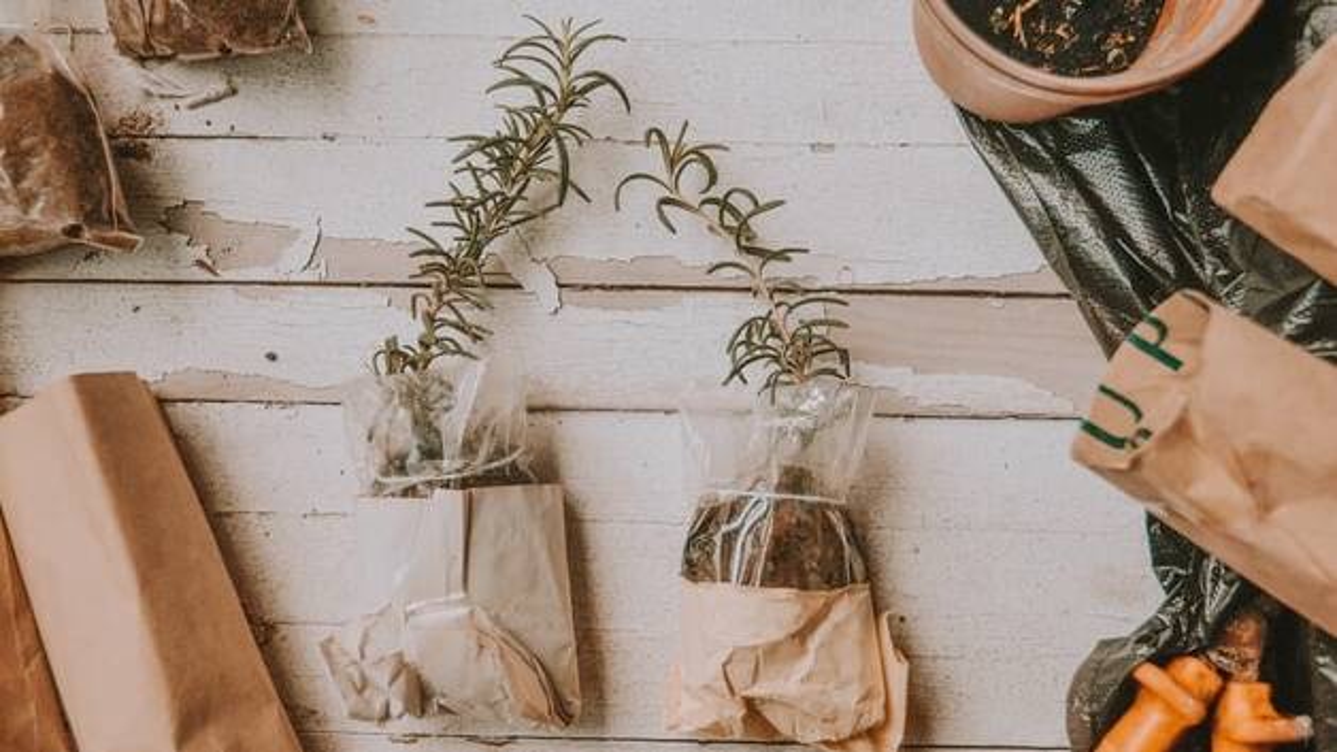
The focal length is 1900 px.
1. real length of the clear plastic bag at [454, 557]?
approximately 17.5 cm
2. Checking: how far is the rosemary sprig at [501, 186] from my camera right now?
approximately 95.1 cm
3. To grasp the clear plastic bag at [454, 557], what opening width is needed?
approximately 10.1 cm
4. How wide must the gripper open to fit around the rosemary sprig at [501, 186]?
approximately 5.4 cm
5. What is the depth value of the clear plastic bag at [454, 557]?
approximately 92.4 cm
